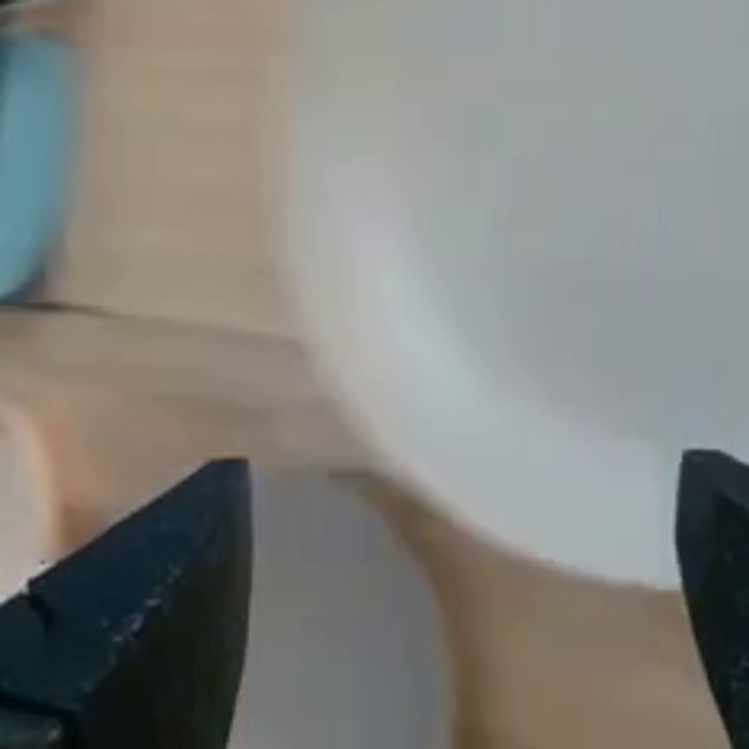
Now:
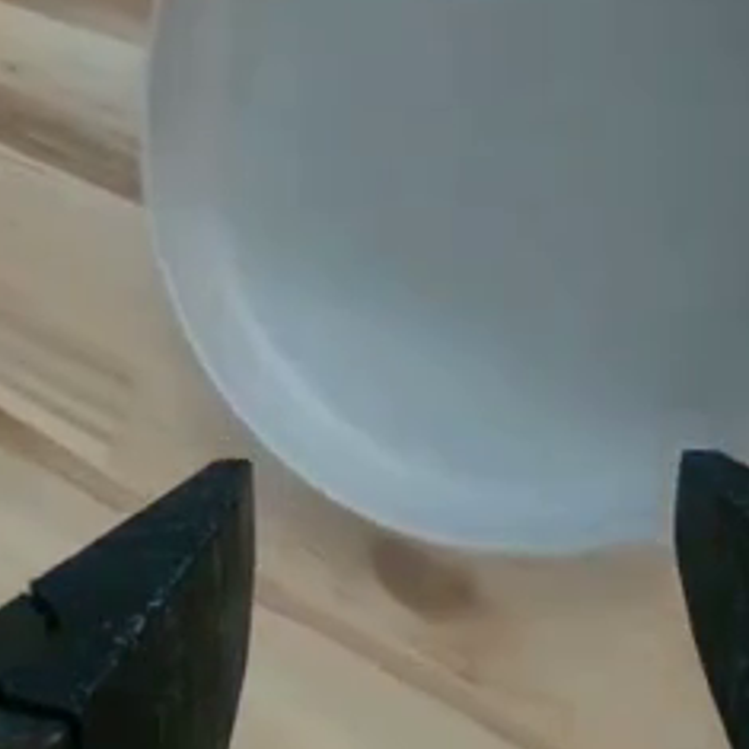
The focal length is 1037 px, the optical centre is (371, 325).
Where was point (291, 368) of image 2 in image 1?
out of view
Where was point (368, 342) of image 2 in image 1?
out of view
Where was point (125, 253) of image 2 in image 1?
hidden
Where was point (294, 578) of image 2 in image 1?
out of view
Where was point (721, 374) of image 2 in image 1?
out of view
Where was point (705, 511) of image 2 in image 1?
on the gripper
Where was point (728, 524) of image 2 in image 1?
on the gripper
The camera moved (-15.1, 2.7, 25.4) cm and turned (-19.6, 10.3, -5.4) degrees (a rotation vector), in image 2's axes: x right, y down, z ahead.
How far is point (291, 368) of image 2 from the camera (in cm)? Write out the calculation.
Same point in image 1: out of view, so can't triangulate
Depth ≈ 28.4 cm
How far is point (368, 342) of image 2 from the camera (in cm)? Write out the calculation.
Same point in image 1: out of view, so can't triangulate
Depth ≈ 27.2 cm
